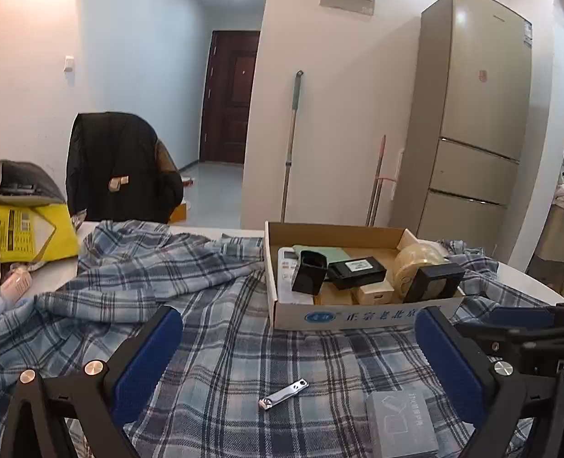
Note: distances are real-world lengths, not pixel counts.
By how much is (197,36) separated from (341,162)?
3092 millimetres

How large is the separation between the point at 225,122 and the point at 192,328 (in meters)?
4.228

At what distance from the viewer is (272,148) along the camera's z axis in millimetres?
1597

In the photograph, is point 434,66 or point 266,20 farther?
point 266,20

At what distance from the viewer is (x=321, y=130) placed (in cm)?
153.8

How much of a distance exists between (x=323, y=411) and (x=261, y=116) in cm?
156.8

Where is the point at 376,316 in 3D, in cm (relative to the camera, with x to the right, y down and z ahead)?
(10.0, 9.3, 27.7)

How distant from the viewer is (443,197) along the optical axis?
1149mm

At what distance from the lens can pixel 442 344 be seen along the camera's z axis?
0.081 m

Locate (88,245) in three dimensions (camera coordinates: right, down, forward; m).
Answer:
(-0.280, 0.024, 0.334)

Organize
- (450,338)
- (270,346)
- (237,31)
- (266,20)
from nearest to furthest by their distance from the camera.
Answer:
(450,338) → (270,346) → (266,20) → (237,31)

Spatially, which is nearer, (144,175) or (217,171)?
(144,175)

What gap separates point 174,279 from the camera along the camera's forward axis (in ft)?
1.061

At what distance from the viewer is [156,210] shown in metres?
1.327

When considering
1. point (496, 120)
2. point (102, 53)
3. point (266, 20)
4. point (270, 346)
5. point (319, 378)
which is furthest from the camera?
point (102, 53)

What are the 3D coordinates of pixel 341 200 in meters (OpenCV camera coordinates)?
(0.366, -0.176, 1.683)

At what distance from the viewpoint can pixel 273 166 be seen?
163.5 cm

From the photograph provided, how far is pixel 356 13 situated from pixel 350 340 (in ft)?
5.638

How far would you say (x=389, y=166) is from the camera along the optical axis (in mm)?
1580

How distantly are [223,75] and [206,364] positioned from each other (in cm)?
439.9

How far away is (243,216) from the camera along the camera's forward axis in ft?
5.818

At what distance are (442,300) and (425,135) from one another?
1.207 m

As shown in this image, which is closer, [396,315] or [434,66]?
[396,315]
